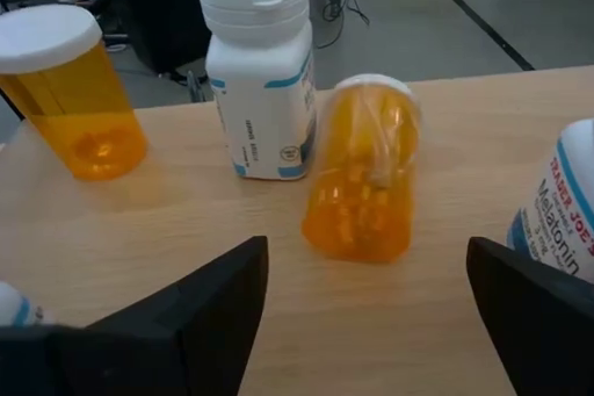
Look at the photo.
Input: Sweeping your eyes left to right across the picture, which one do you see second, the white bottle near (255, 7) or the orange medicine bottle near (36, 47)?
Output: the white bottle
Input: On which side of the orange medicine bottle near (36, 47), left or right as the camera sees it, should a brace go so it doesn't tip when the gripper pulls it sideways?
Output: right
